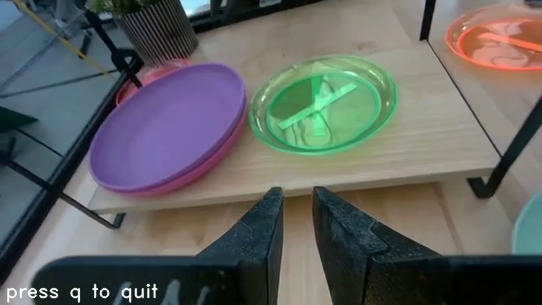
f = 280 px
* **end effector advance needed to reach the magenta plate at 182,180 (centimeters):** 13.9
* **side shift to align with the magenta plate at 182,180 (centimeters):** left by 9.7
